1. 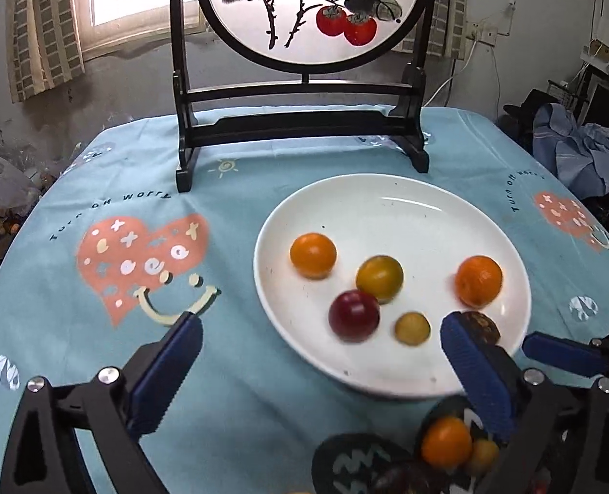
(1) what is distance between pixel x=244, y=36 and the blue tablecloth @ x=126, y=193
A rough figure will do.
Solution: 26 centimeters
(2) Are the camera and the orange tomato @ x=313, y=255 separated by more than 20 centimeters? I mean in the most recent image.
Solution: yes
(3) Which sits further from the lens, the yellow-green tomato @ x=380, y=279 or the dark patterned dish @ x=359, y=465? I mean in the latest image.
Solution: the yellow-green tomato
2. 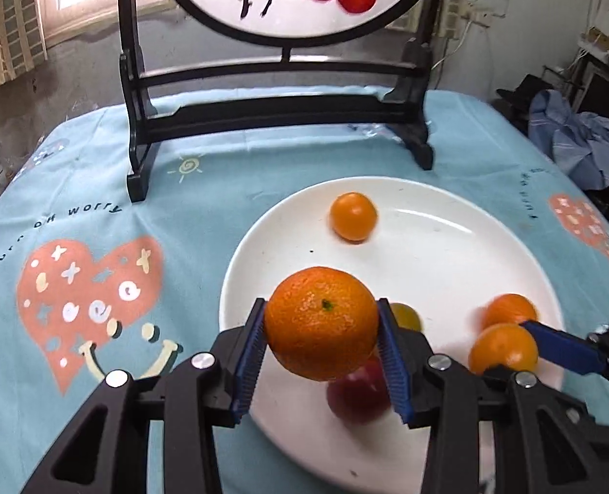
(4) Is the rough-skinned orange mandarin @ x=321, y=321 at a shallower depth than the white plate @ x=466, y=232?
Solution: yes
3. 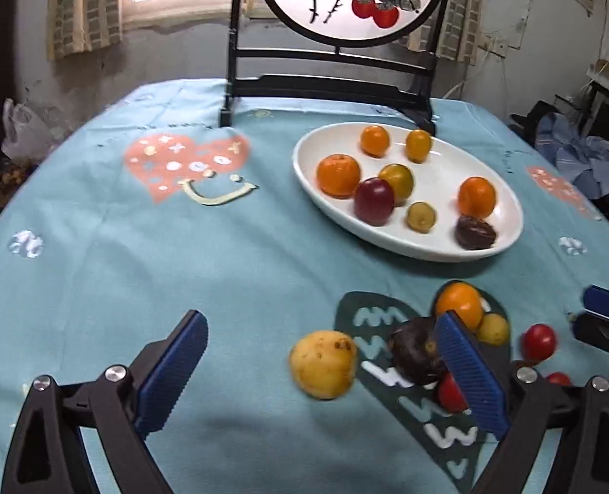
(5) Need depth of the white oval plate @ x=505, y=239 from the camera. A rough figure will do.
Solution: 23 centimeters
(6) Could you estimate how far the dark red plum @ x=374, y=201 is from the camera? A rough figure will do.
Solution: 24 centimeters
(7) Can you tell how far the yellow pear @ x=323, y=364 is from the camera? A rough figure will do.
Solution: 14 centimeters
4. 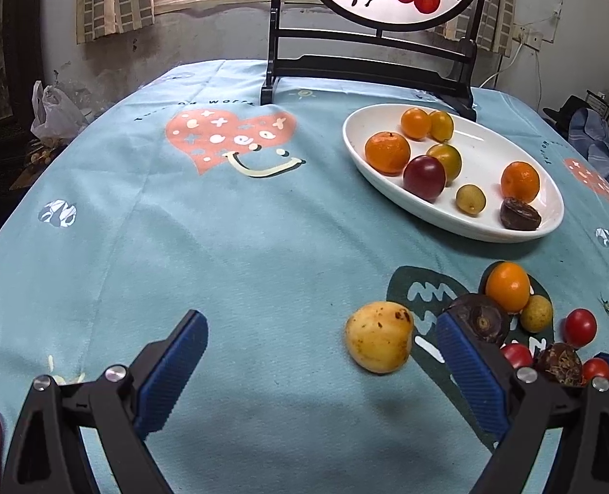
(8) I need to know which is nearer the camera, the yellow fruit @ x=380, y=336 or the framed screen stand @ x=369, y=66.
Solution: the yellow fruit
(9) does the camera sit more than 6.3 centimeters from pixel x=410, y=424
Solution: yes
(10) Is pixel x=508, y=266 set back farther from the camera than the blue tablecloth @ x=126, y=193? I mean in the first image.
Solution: no
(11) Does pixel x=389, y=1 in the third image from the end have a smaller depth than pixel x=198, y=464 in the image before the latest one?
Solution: no
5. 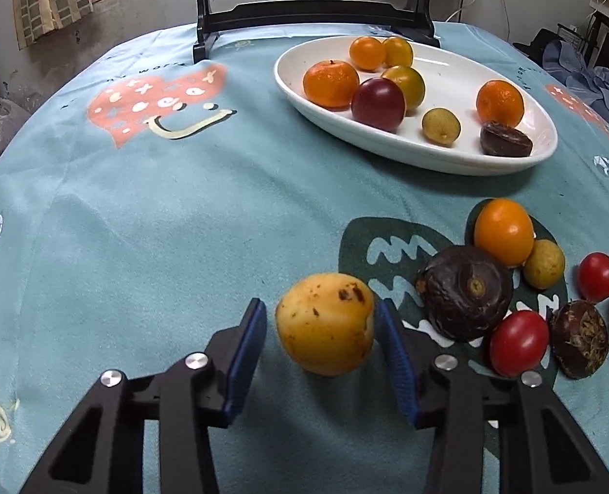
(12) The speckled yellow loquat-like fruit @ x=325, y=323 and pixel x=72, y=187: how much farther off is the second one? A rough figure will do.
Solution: 7 centimeters
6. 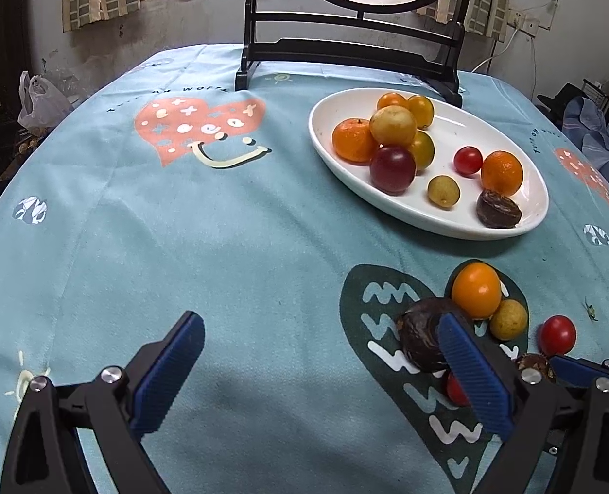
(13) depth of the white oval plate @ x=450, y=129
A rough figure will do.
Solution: 33 centimeters
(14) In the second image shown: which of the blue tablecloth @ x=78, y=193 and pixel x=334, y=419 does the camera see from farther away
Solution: the blue tablecloth @ x=78, y=193
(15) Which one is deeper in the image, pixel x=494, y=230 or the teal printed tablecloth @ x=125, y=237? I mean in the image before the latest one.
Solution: the teal printed tablecloth @ x=125, y=237
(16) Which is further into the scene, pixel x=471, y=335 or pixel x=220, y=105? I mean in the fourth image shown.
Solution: pixel x=220, y=105
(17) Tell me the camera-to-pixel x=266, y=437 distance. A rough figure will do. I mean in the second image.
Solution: 15 centimeters
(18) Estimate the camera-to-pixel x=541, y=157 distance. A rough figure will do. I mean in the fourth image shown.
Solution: 34 centimeters
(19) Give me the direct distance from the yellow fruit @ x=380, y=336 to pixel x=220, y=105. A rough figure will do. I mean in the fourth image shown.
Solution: 37 centimeters
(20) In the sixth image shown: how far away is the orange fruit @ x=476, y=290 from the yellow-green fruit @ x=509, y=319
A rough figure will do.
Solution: 3 centimeters
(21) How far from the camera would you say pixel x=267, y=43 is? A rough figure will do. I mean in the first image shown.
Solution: 32 centimeters
